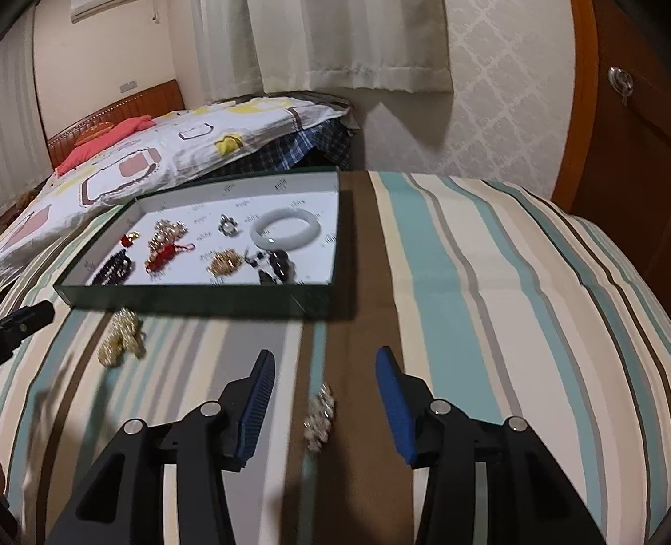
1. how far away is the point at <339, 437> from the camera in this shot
That's 12.7 cm.
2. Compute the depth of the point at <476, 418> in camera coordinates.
Maybe 12.6 cm.
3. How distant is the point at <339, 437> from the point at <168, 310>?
I'd say 16.6 cm.
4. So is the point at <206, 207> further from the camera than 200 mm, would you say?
yes
